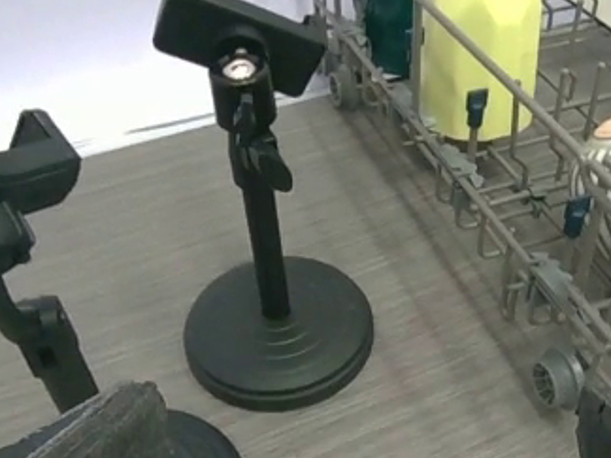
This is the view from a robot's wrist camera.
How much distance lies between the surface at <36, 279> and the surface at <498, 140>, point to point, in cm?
32.1 centimetres
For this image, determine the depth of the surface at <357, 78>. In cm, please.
59.6 centimetres
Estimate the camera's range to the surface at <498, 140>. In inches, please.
20.1 inches
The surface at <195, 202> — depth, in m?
0.547 metres
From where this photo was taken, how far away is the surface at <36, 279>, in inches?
19.7 inches
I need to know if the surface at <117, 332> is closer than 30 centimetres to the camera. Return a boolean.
false
